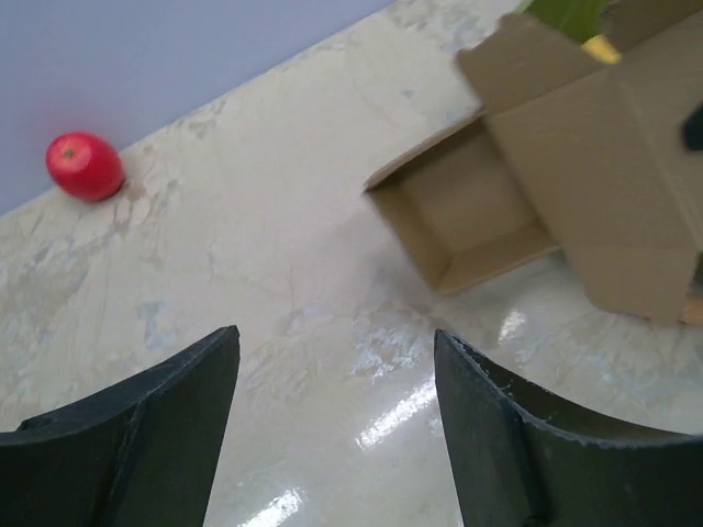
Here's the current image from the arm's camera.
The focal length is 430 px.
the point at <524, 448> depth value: 7.1 centimetres
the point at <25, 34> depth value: 43.0 centimetres
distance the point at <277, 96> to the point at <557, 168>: 45.7 centimetres
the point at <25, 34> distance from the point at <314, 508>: 53.3 centimetres
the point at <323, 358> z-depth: 40.6 centimetres
